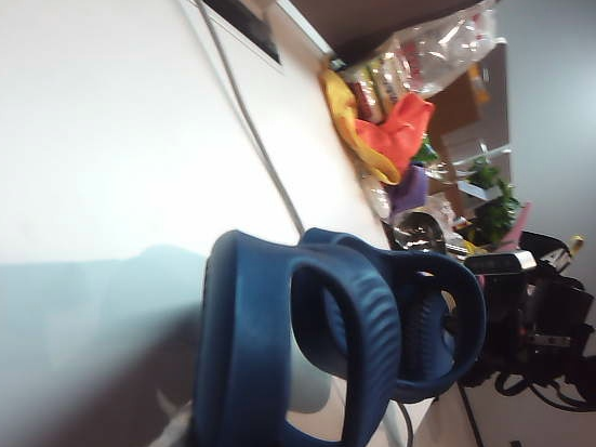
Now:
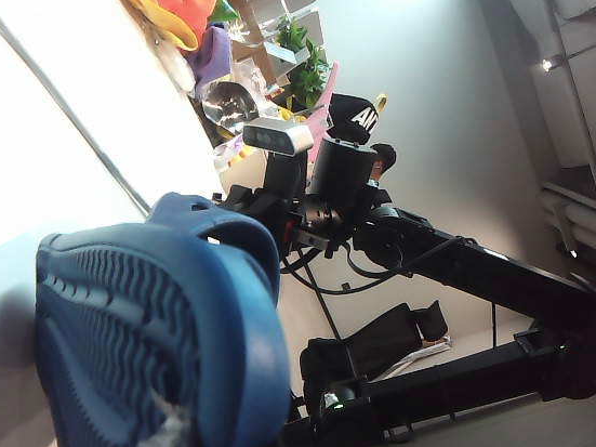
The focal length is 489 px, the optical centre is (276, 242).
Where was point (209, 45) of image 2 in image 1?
[407, 181]
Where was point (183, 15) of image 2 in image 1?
[389, 155]
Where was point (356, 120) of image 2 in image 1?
[545, 260]
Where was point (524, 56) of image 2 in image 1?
out of view
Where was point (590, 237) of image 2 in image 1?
out of view
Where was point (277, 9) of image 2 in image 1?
[474, 152]
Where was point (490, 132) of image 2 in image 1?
out of view
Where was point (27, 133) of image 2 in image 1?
[271, 239]
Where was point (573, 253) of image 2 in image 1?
out of view
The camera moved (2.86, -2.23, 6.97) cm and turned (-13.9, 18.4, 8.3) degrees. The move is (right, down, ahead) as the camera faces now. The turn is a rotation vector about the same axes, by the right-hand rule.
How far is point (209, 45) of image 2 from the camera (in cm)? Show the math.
Same point in image 1: (407, 181)
Lens distortion: small
Without the rotation = (407, 181) rotated by (13.9, -18.4, -8.3) degrees = (230, 50)
Parallax in x = 230 − 209 = 21 px
Pixels from centre = 230 − 276 = -46 px
Depth = (focal length × move right − pixels from centre × move ahead) ÷ parallax = (489 × 2.86 − (-46) × 6.97) ÷ 21 = (1398.54 − (-320.62)) ÷ 21 = 1719.16 ÷ 21 = 81.9 cm
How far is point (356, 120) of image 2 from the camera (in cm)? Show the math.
Same point in image 1: (545, 260)
Lens distortion: small
Without the rotation = (545, 260) rotated by (13.9, -18.4, -8.3) degrees = (362, 119)
Parallax in x = 362 − 356 = 6 px, too small to triangulate
Depth by eye ≈ 174.0 cm
